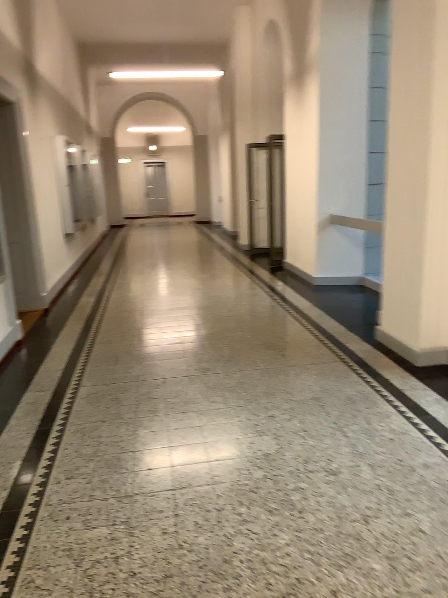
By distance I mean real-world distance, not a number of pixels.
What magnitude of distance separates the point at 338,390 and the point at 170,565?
6.06 feet

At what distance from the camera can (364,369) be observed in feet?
12.5

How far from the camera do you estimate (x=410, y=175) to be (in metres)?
3.77

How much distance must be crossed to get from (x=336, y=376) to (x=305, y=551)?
1830mm

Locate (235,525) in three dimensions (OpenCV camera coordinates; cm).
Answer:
(5, 98, 214)

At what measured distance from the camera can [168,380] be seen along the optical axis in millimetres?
3713

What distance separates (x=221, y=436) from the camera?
9.44ft

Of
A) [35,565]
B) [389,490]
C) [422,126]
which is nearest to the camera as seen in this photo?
[35,565]

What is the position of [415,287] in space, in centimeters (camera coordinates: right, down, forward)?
(146, -8, 381)

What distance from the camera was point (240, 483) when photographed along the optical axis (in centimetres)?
243

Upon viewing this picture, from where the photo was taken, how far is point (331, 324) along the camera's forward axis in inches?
194

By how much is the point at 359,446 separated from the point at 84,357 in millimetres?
2490

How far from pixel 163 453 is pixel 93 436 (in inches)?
18.9

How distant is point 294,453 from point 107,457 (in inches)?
39.7

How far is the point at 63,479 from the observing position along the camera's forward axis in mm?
2521

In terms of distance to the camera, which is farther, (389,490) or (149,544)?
(389,490)

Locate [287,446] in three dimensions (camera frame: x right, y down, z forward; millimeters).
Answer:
(342, 820, 2746)

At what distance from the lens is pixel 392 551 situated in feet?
6.43

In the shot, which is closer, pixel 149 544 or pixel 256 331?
pixel 149 544

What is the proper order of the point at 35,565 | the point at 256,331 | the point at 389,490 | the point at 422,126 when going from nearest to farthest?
the point at 35,565 → the point at 389,490 → the point at 422,126 → the point at 256,331

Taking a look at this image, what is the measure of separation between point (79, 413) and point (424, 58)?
3.38 meters

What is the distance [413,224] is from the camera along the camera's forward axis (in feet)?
12.5
